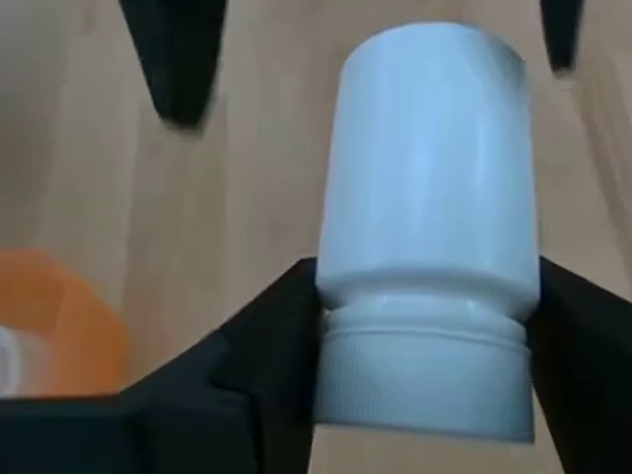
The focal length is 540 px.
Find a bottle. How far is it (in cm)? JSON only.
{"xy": [429, 237], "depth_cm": 8.4}
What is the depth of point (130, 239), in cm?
26.2
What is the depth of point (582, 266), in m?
0.249
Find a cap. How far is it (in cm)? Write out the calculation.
Pixel: (421, 381)
Opposite edges: (320, 371), (530, 392)
Apparent size = √((530 - 320)² + (392 - 371)²) = 211 px
Physical size ≈ 3.3 cm
Distance = focal length · physical size / apparent size = 540 · 3.3 / 211 = 8.4 cm
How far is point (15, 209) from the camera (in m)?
0.270
